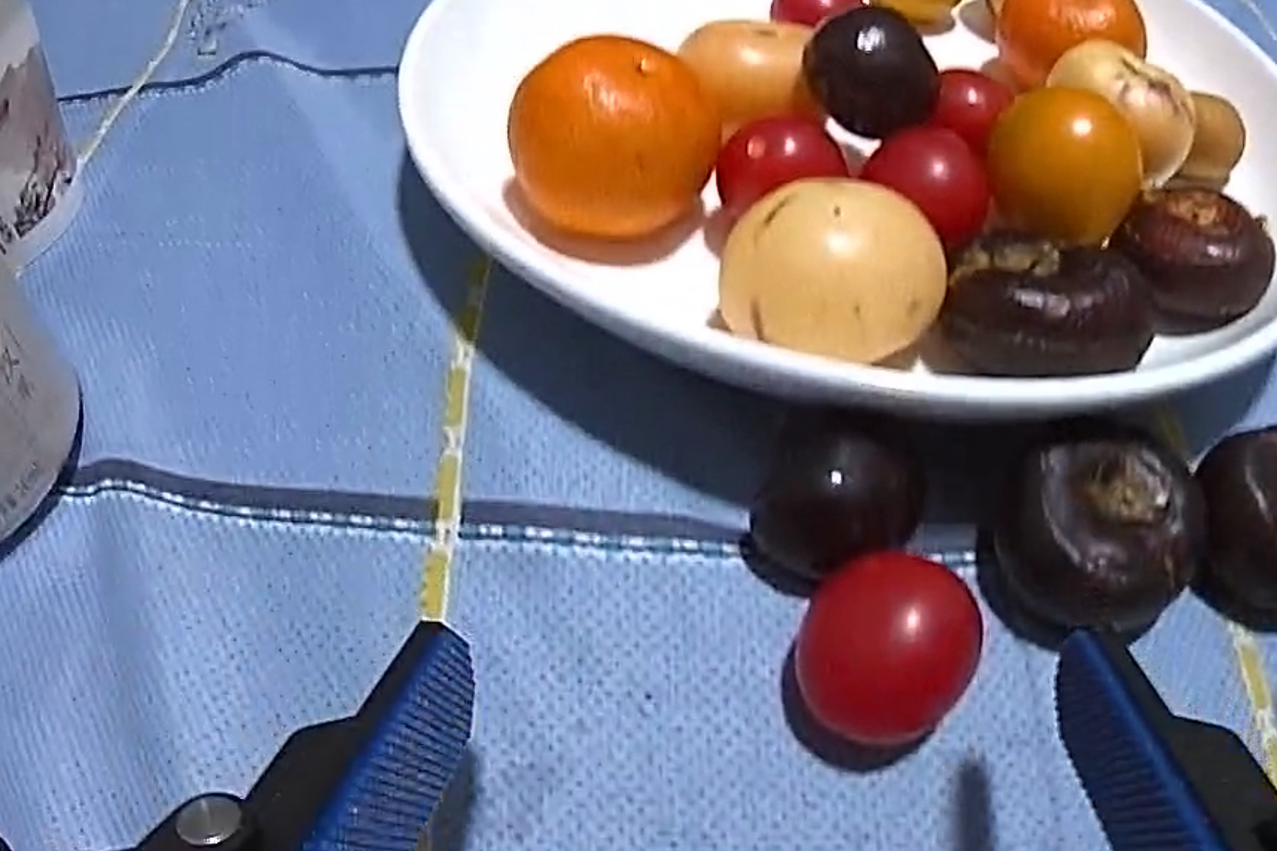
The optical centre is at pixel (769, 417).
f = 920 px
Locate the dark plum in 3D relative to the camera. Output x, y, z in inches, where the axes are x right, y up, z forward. (0.5, -0.6, 6.0)
